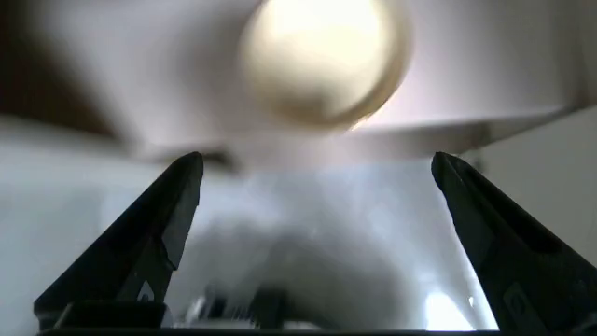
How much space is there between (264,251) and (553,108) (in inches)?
23.69

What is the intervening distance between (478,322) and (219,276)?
570 millimetres

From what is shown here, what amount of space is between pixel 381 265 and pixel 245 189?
1.164 ft

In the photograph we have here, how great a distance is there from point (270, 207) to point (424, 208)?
0.347 metres

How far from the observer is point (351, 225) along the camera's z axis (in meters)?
0.690

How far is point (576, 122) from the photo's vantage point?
0.230 metres

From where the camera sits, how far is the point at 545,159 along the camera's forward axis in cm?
27.3

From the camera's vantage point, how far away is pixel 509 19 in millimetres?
266

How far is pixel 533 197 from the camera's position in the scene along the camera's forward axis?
306 mm

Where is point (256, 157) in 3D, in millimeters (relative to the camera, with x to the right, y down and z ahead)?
(-84, -21, 628)

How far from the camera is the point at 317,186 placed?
2.335 feet

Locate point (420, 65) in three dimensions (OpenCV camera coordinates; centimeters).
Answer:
(11.2, -9.3, 28.0)

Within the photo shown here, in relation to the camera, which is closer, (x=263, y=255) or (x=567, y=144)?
(x=567, y=144)

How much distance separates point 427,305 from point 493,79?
0.533 metres

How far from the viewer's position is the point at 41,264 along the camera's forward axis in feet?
2.113

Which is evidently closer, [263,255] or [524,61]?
[524,61]

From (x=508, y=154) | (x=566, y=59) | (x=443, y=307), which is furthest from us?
(x=443, y=307)

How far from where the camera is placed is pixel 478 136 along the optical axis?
416 millimetres

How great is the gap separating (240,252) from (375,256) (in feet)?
1.025

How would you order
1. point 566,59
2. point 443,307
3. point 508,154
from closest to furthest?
point 566,59 < point 508,154 < point 443,307

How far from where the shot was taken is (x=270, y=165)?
62.3 centimetres

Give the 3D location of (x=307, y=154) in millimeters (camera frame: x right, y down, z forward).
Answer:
(20, -25, 607)

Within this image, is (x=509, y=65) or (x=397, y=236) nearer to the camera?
(x=509, y=65)
